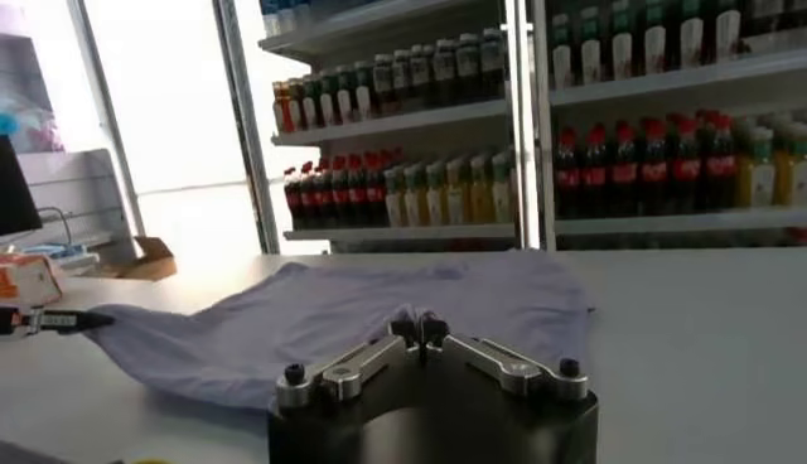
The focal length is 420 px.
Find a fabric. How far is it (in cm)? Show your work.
Position in the image: (214, 354)
Endpoints: (114, 359), (581, 291)
Apparent size = √((581 − 114)² + (359 − 291)²) = 472 px
Physical size ≈ 57.1 cm
Distance = focal length × physical size / apparent size = 420 × 57.1 / 472 = 50.8 cm
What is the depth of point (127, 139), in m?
2.851
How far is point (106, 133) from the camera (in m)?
2.924
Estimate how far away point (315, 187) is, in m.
1.519
